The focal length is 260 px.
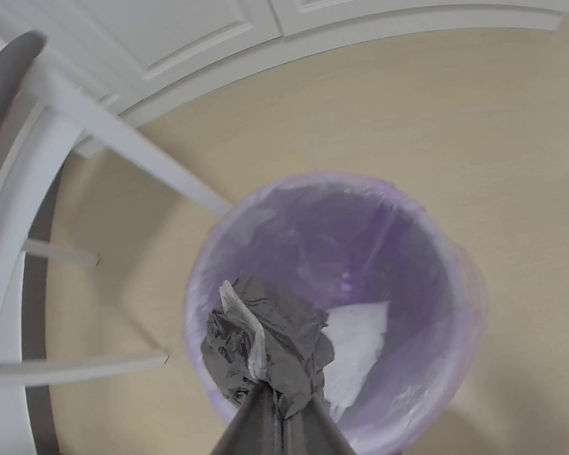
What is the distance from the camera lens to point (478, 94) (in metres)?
0.432

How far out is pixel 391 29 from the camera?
20.23 inches

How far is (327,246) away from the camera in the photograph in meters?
0.249

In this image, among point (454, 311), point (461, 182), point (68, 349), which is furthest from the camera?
point (68, 349)

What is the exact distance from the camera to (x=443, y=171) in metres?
0.417

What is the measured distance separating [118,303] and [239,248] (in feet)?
1.729

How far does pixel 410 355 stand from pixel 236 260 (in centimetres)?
17.3

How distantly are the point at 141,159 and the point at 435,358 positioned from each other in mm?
315

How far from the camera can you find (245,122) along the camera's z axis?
23.13 inches

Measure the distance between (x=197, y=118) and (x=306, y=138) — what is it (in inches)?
12.82

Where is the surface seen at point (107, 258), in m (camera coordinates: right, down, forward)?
(-0.492, 0.077, 0.616)

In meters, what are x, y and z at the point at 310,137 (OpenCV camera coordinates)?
(0.055, -0.186, 0.519)

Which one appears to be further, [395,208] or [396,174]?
[396,174]

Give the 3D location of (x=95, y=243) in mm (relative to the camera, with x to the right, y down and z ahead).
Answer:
(-560, 39, 649)

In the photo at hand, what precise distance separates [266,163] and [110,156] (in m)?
0.596

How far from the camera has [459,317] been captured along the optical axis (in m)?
0.154

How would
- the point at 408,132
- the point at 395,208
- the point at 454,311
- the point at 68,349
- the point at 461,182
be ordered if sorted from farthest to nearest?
the point at 68,349 → the point at 408,132 → the point at 461,182 → the point at 395,208 → the point at 454,311

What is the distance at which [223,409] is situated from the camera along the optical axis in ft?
0.583

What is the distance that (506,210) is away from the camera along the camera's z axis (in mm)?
363

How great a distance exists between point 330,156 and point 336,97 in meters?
0.152

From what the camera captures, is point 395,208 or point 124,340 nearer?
point 395,208

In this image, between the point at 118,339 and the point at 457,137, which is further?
the point at 118,339

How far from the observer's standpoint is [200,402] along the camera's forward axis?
0.426 metres
